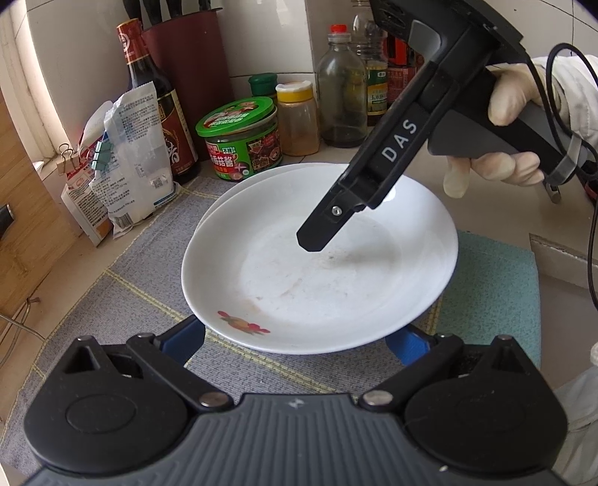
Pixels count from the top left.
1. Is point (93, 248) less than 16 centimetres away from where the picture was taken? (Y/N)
N.
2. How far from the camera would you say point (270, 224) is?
20.9 centimetres.
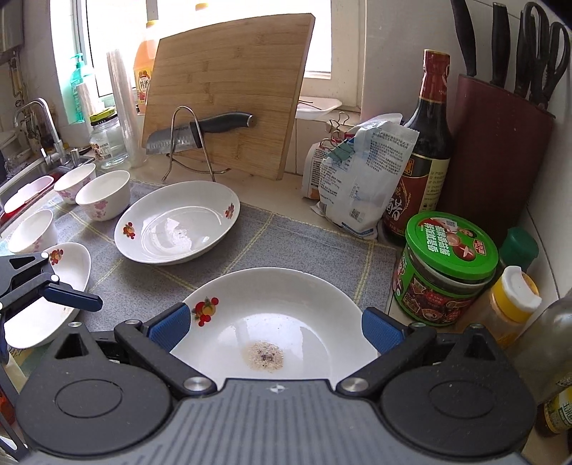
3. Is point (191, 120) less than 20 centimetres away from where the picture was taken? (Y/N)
N.
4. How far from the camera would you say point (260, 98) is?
32.8 centimetres.
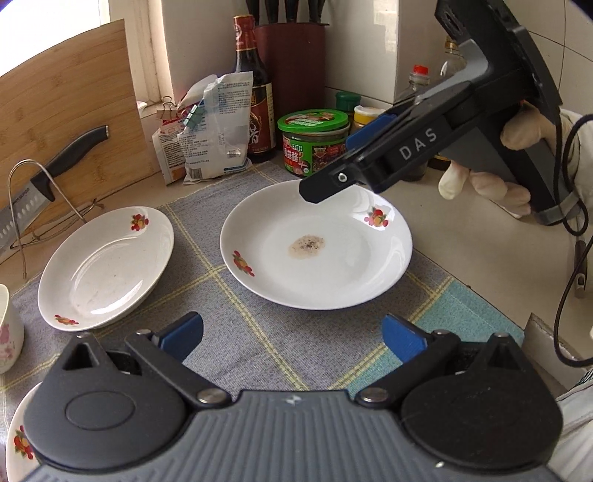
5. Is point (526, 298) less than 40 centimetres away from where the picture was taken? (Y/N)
Y.
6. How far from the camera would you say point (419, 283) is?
24.6 centimetres.
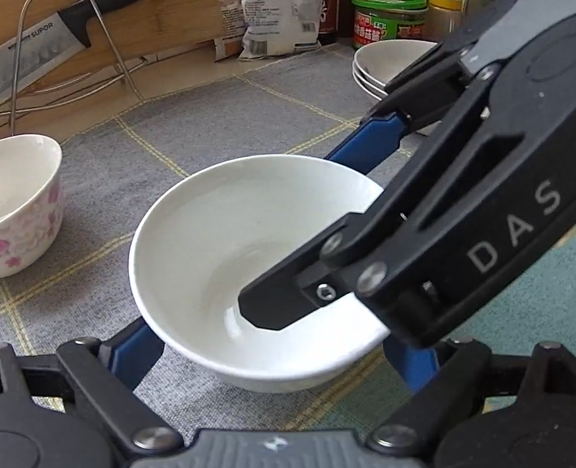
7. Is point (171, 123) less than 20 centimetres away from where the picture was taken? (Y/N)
N.
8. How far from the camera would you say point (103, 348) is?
10.3 centimetres.
